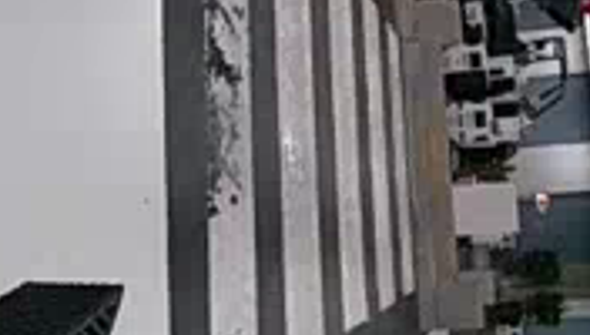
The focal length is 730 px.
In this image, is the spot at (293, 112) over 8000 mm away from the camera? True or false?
False
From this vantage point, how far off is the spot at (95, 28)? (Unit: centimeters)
I'd estimate 51.6 cm.
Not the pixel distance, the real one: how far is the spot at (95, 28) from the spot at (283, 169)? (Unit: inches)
Roughly 105.0 in.
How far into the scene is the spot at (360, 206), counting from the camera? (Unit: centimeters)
Approximately 453.1 cm.
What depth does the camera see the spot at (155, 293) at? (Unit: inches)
22.3 in or so.
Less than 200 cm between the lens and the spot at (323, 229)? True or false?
False
